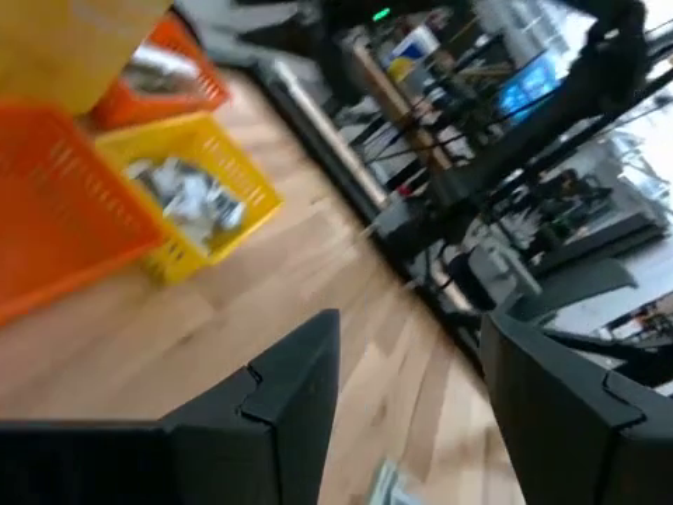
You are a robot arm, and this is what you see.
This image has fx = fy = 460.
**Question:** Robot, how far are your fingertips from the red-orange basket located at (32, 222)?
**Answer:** Around 11.3 in, I'd say.

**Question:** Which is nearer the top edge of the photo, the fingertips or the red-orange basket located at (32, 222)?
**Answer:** The red-orange basket located at (32, 222) is closer to the top edge than the fingertips.

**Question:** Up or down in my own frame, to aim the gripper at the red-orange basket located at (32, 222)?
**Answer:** It's down.

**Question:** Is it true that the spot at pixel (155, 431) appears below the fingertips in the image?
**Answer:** Yes.

